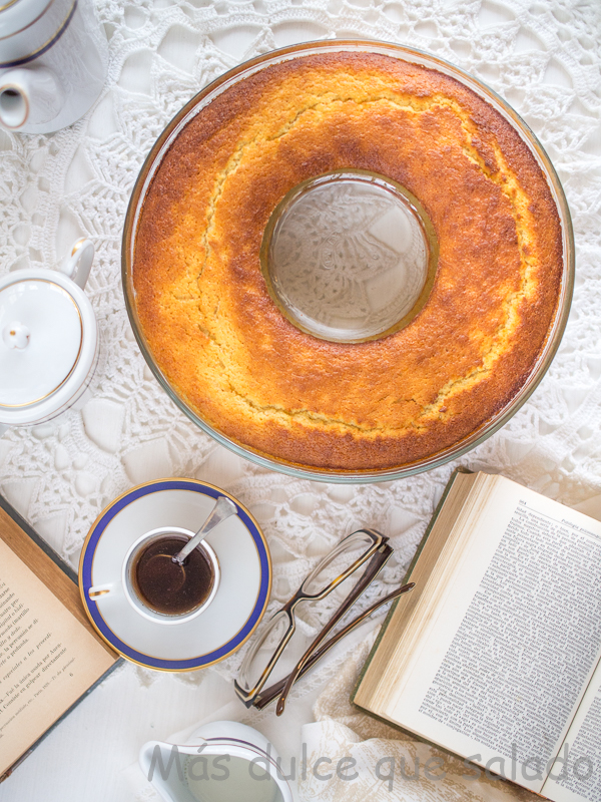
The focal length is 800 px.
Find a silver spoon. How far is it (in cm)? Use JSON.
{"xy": [207, 526], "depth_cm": 50.5}
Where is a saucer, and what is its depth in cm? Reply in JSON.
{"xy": [229, 593], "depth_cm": 52.6}
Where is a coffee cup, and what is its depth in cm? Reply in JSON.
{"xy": [166, 577], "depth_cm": 52.5}
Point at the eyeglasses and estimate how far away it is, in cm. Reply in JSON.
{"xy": [315, 591], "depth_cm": 53.2}
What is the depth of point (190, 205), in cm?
41.8
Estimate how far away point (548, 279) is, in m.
0.422
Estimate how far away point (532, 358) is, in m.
0.427
